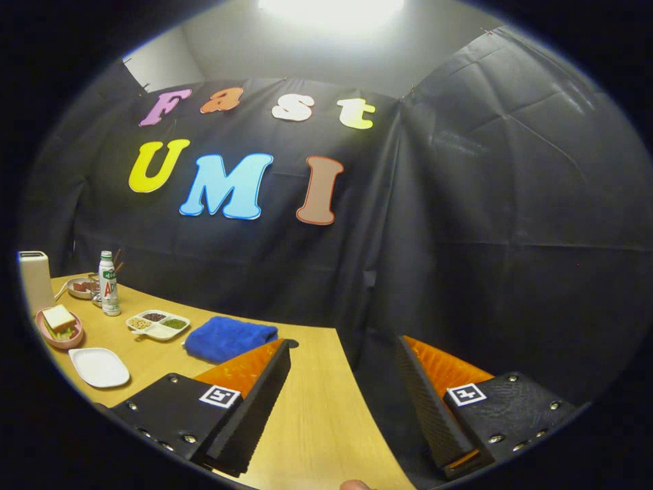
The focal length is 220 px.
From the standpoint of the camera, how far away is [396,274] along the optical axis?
28.33 inches

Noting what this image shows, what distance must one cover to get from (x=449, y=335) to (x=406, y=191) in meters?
0.594

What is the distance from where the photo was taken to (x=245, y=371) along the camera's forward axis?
0.092 metres

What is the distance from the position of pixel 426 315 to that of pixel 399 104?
50.16 inches

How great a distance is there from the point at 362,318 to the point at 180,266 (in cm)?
75.8

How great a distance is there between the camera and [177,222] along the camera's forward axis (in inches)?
29.60

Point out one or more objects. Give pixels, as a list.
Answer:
- toaster [35, 280]
- bread slice [59, 318]

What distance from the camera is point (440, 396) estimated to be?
6.3 cm

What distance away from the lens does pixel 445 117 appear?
64.3 cm

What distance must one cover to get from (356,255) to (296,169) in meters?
0.467

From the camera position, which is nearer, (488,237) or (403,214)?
(488,237)

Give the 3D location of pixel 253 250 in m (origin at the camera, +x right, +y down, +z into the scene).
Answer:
(-0.273, 0.023, 0.800)

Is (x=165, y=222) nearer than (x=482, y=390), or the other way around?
(x=482, y=390)

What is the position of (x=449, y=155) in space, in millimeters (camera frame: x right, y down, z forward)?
(406, -354, 611)

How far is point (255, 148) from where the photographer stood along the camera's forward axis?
836 millimetres

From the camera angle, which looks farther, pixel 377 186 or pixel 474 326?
pixel 377 186

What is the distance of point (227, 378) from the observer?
82 mm

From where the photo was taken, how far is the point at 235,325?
1.509 feet
